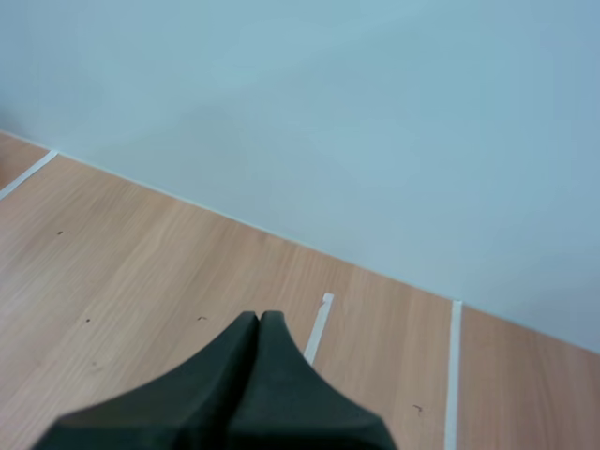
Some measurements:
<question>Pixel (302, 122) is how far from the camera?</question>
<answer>Close to 36.7 cm.</answer>
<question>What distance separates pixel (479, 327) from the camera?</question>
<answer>About 46.7 cm from the camera.</answer>
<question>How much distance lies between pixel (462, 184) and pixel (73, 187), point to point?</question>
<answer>~50.2 cm</answer>
